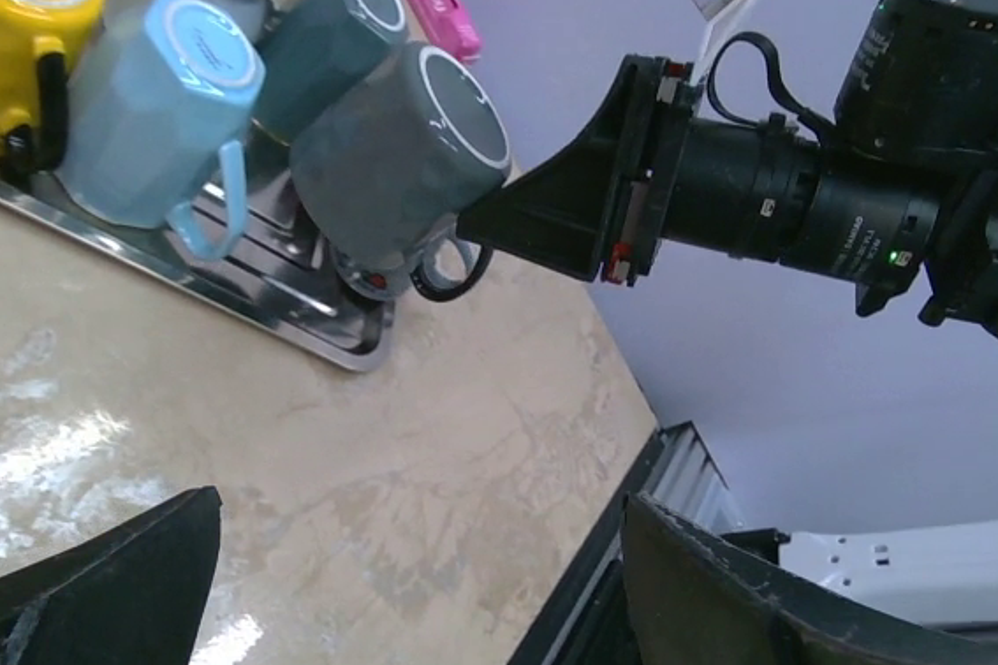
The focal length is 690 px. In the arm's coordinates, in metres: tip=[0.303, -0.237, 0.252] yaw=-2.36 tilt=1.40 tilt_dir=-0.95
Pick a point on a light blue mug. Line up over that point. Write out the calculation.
Light blue mug: pixel (164, 90)
Spot straight below the gripper: (71, 635)
Gap right in the picture ≈ -0.046 m, ignoring height (the point only appears right of the landing spot because of the viewpoint)
Gap up in the picture ≈ 0.222 m
Picture right, in the arm's axes = (cos(yaw), sin(yaw)) = (cos(-2.36), sin(-2.36)) = (-0.710, -0.704)
Picture up, in the arm's axes = (-sin(yaw), cos(yaw)) = (0.704, -0.710)
Move = gap right × picture right + gap up × picture up = -0.046 × (-0.710, -0.704) + 0.222 × (0.704, -0.710) = (0.189, -0.125) m
Goal = tip + move = (0.303, -0.237) + (0.189, -0.125) = (0.492, -0.362) m
Distance to move = √(0.189² + (-0.125)²) = 0.227 m
Lined up before moving (within 0.02 m)? 0.227 ≥ 0.02, so no
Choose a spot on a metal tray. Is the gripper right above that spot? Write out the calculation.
Metal tray: pixel (277, 280)
Spot straight below the gripper: (71, 635)
Gap right in the picture ≈ 0.070 m
Gap up in the picture ≈ 0.231 m
Picture right, in the arm's axes = (cos(yaw), sin(yaw)) = (cos(-2.36), sin(-2.36)) = (-0.710, -0.704)
Picture up, in the arm's axes = (-sin(yaw), cos(yaw)) = (0.704, -0.710)
Move = gap right × picture right + gap up × picture up = 0.070 × (-0.710, -0.704) + 0.231 × (0.704, -0.710) = (0.113, -0.213) m
Goal = tip + move = (0.303, -0.237) + (0.113, -0.213) = (0.416, -0.450) m
Distance to move = √(0.113² + (-0.213)²) = 0.241 m
Lined up (within 0.02 m)? 0.241 ≥ 0.02, so no
